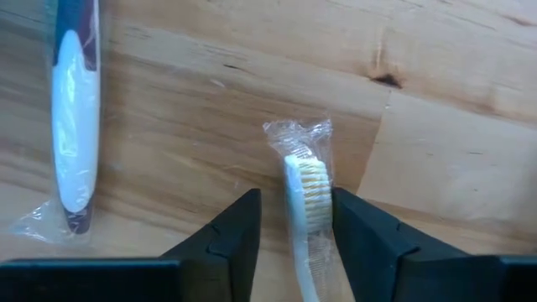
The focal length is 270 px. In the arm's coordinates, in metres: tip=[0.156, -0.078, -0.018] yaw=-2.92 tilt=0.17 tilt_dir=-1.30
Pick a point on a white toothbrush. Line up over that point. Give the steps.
White toothbrush: at (306, 197)
Spot straight below the gripper: (300, 197)
Gap right in the picture ≈ 0.002 m
Gap up in the picture ≈ 0.003 m
Picture right, in the arm's axes = (cos(yaw), sin(yaw)) = (cos(-2.92), sin(-2.92)) = (-0.976, -0.220)
Picture up, in the arm's axes = (-sin(yaw), cos(yaw)) = (0.220, -0.976)
Move = gap right · picture right + gap up · picture up = 0.002 · (-0.976, -0.220) + 0.003 · (0.220, -0.976) = (-0.001, -0.003) m
New position = tip + move = (0.156, -0.078) + (-0.001, -0.003) = (0.155, -0.081) m
Distance to move = √((-0.001)² + (-0.003)²) = 0.003 m
Lined up before the move (within 0.02 m)? 0.003 < 0.02, so yes
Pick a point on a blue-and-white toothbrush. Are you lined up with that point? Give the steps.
Blue-and-white toothbrush: at (74, 126)
Spot straight below the gripper: (300, 197)
Gap right in the picture ≈ -0.078 m
Gap up in the picture ≈ 0.030 m
Picture right, in the arm's axes = (cos(yaw), sin(yaw)) = (cos(-2.92), sin(-2.92)) = (-0.976, -0.220)
Picture up, in the arm's axes = (-sin(yaw), cos(yaw)) = (0.220, -0.976)
Move = gap right · picture right + gap up · picture up = -0.078 · (-0.976, -0.220) + 0.030 · (0.220, -0.976) = (0.083, -0.012) m
New position = tip + move = (0.156, -0.078) + (0.083, -0.012) = (0.239, -0.090) m
Distance to move = √(0.083² + (-0.012)²) = 0.084 m
Lined up (within 0.02 m)? 0.084 ≥ 0.02, so no
